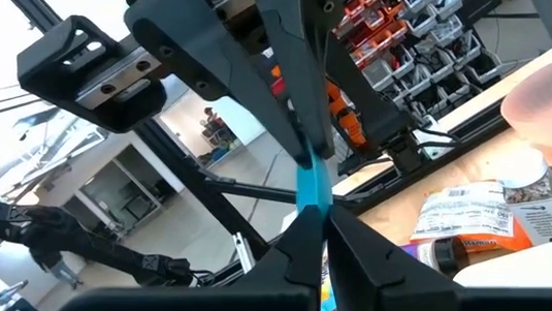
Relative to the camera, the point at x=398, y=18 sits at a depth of 1955 mm.
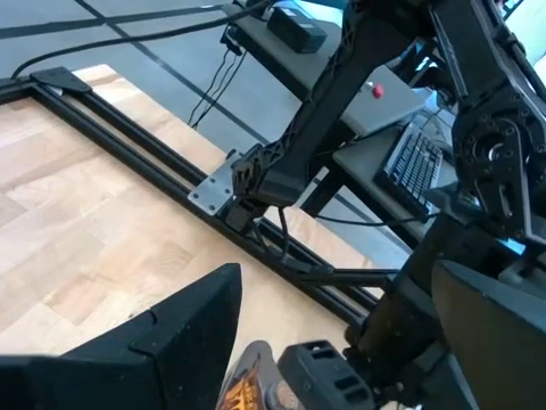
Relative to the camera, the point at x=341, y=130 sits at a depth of 799 mm.
